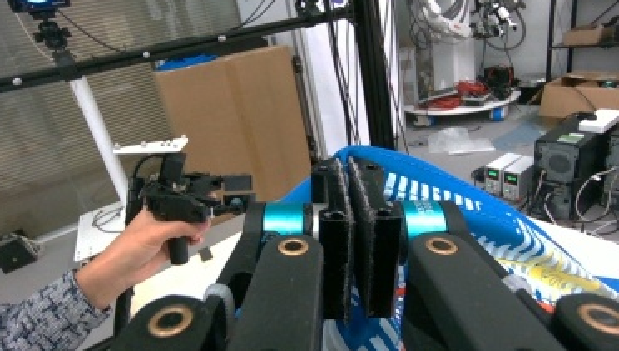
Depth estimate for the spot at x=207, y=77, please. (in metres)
1.81 m
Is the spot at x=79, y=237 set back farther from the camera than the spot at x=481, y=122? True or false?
false
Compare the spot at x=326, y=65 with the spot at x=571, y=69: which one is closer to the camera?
the spot at x=326, y=65
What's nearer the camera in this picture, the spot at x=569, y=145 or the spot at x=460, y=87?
the spot at x=569, y=145
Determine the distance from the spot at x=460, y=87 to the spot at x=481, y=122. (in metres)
0.33 m
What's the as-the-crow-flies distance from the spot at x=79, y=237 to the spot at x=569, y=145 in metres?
2.33 m
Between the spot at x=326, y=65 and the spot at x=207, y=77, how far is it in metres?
0.63 m
